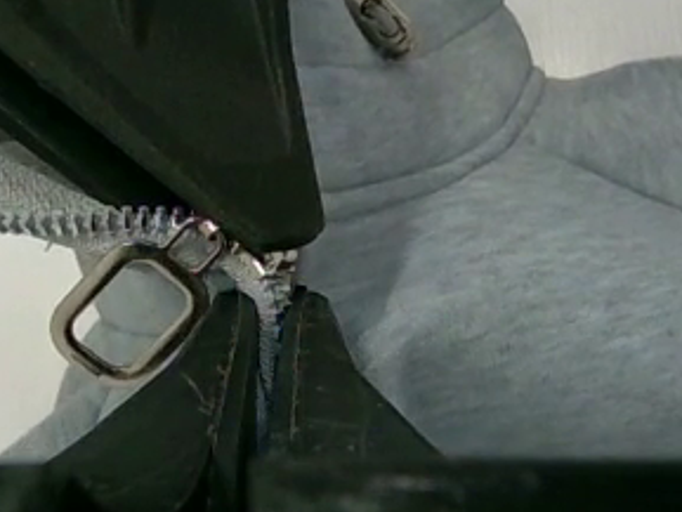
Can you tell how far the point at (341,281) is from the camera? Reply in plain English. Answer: 187mm or so.
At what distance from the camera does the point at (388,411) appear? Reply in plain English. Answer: The camera is 96mm from the point at (388,411).
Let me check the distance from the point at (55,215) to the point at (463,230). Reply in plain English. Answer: Roughly 90mm in a straight line.
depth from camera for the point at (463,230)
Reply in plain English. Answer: That's 198mm.
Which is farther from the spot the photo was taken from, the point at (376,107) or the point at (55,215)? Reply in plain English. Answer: The point at (376,107), I'd say.
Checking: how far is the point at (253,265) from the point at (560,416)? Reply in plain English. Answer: Roughly 88mm.
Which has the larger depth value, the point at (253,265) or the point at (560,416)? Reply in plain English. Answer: The farther one is the point at (560,416).
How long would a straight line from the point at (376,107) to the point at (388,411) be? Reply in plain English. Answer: Straight line: 105mm.
